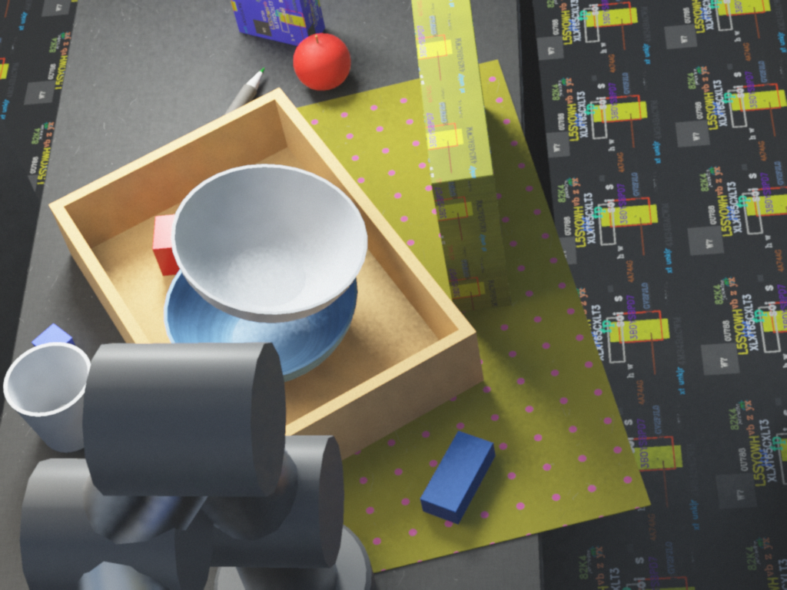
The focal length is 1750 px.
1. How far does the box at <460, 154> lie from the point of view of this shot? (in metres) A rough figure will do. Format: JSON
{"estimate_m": 1.5}
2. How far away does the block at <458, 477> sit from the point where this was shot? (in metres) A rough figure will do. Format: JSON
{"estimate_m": 1.5}
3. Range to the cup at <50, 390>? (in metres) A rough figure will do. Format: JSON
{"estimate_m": 1.6}
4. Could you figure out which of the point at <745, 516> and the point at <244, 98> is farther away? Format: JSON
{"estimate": "point at <745, 516>"}
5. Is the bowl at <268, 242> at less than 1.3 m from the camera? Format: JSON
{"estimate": false}
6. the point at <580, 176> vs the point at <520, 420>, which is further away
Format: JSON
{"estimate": "point at <580, 176>"}
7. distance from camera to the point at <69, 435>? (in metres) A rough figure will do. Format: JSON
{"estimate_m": 1.6}
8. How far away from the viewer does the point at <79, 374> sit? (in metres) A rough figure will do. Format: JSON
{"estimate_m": 1.6}
